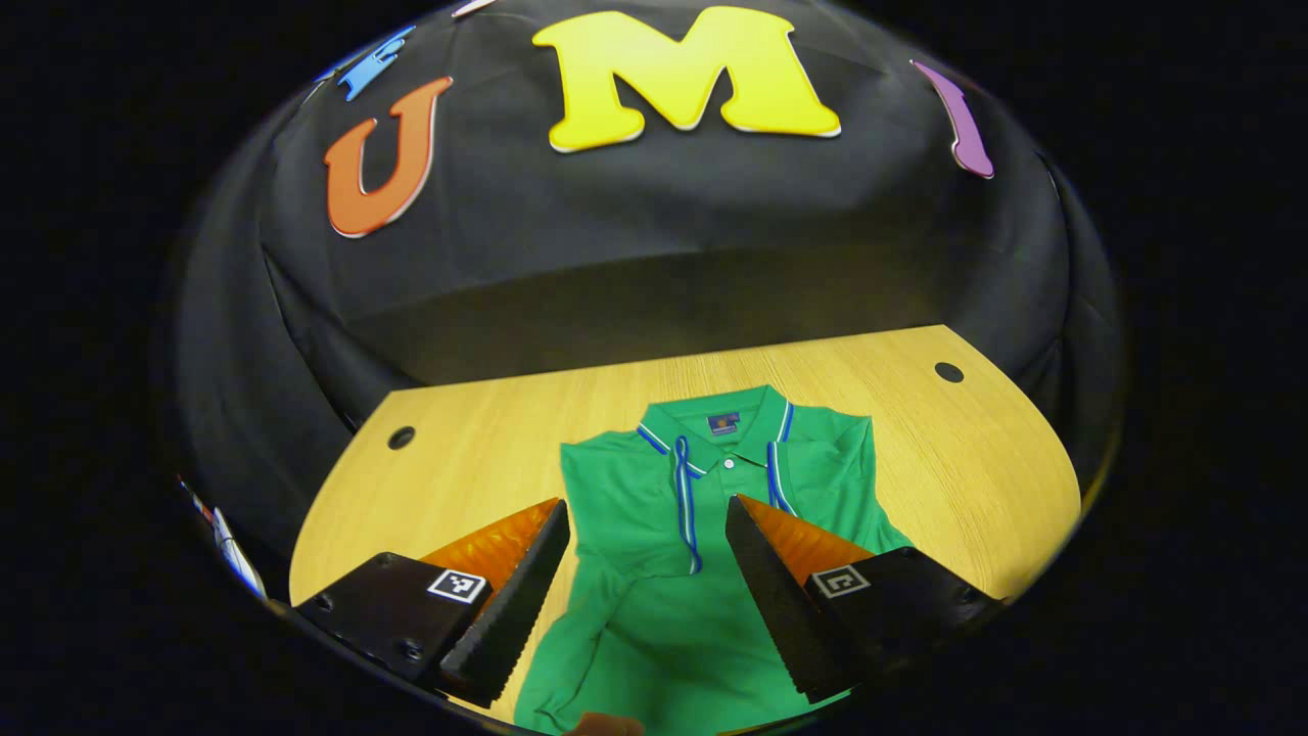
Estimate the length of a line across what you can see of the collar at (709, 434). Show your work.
Actual span ≈ 14.1 cm
Opposite edges: (651, 444), (789, 421)
Apparent span = √((789 - 651)² + (444 - 421)²) = 140 px
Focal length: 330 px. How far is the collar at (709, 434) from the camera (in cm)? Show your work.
Depth = focal length × actual span / apparent span = 330 × 14.1 / 140 = 33.2 cm
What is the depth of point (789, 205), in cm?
30.5
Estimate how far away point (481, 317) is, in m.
0.401
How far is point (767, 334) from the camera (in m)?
0.427
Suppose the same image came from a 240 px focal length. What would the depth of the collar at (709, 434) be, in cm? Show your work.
Depth = focal length × actual span / apparent span = 240 × 14.1 / 140 = 24.2 cm
